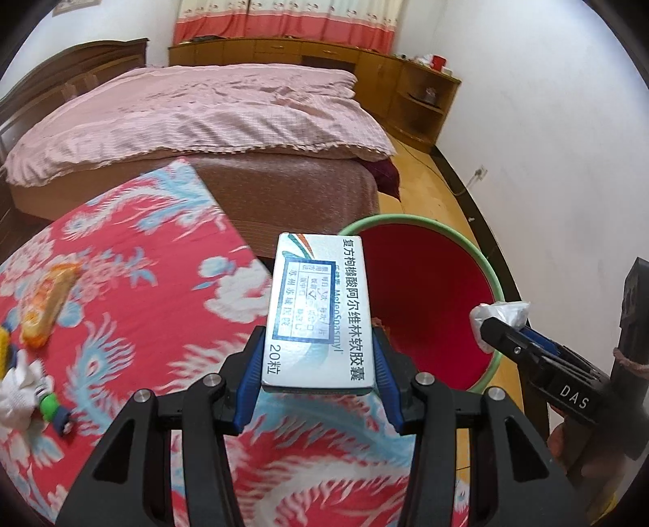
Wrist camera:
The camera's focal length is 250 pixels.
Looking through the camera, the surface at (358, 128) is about 0.55 meters away.
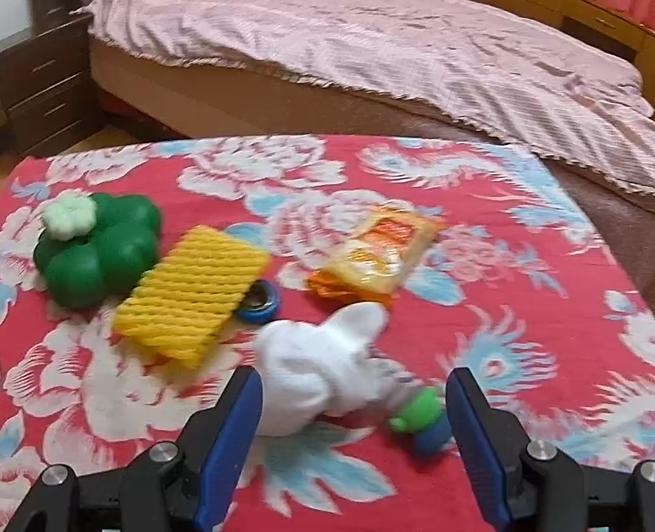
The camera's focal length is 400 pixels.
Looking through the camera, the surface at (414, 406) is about 0.17 meters away.
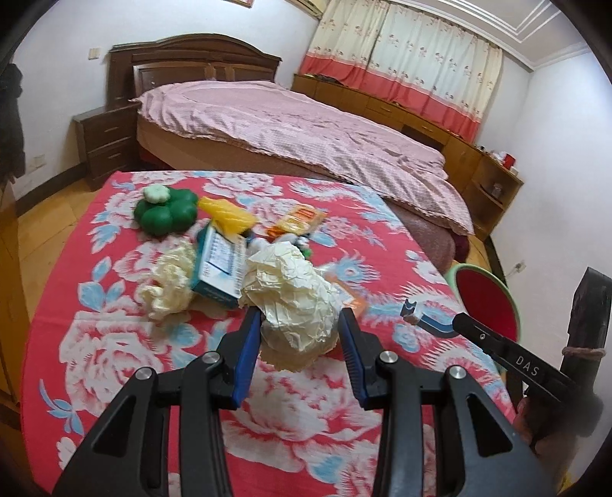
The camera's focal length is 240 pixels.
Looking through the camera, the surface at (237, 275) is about 0.22 meters away.
